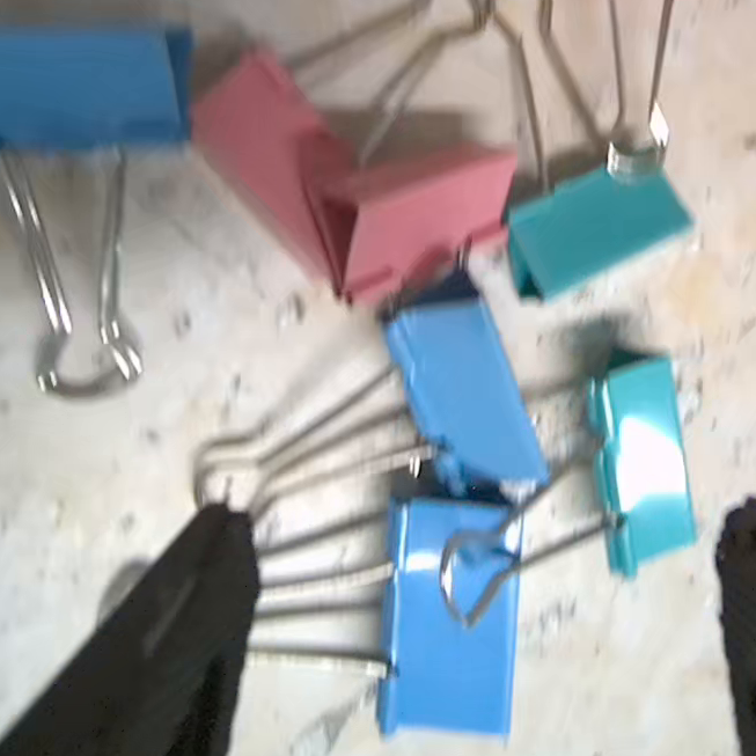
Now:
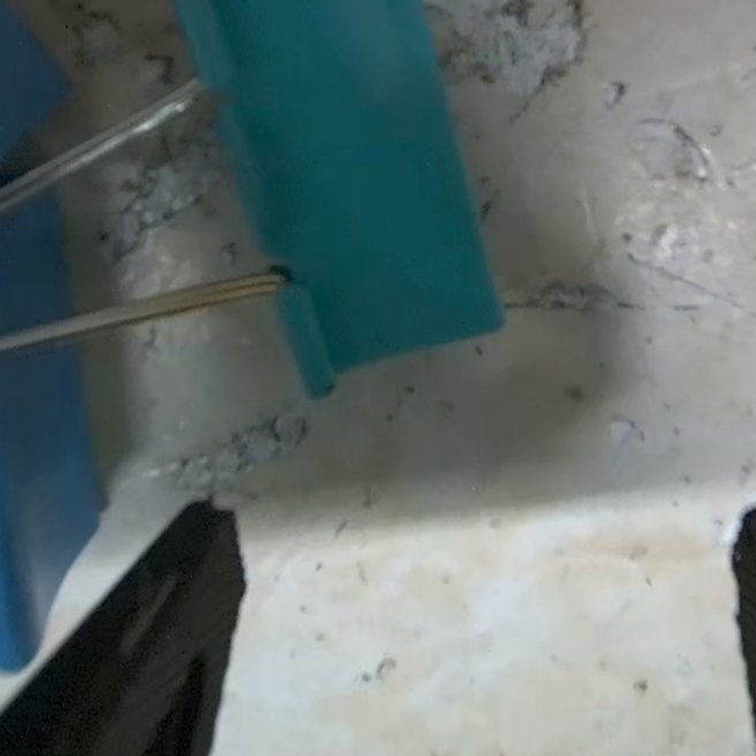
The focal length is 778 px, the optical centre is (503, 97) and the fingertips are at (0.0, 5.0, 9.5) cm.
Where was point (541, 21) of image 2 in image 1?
[686, 391]
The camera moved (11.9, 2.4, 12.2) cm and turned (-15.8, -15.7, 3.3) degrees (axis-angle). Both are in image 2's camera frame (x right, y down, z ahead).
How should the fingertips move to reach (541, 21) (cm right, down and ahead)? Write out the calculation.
In image 1: (686, 391)
Lens distortion: small
Corrected for the turn = (686, 391) rotated by (15.8, 15.7, -3.3) degrees = (925, 164)
Disparity in x = 925 − 541 = 384 px
Pixels from centre = 925 − 503 = 422 px
Depth = (focal length × move right − pixels from centre × move ahead) / disparity = (778 × 11.9 − 422 × 12.2) / 384 = (9258.2 − 5148.4) / 384 = 4109.8 / 384 = 10.7 cm
Right of the camera = (x − centre x) × depth / focal length = (541 − 503) × 10.7 / 778 = 0.5 cm
Down from the camera = (y − centre y) × depth / focal length = (21 − 97) × 10.7 / 778 = -1.0 cm
From the fingertips = (right, down, depth) − fingertips = (0.5, -1.0, 10.7) − (0.0, 5.0, 9.5) = (0.5, -6.0, 1.2) cm
Would closing now pinch that exact spot? no
